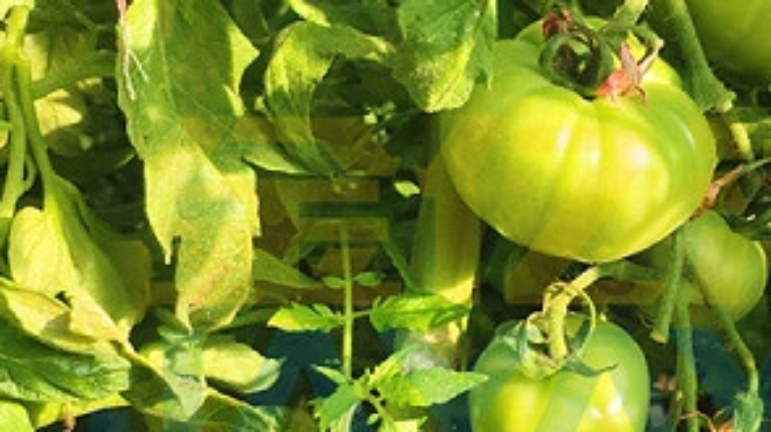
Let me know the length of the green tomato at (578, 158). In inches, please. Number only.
3.0
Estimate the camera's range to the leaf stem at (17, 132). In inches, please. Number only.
23.8
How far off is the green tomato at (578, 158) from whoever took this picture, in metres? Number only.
0.586
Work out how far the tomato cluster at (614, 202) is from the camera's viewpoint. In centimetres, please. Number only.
59.1
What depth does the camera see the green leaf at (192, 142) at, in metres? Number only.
0.596
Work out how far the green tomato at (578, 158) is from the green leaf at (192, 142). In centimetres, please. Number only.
11.0
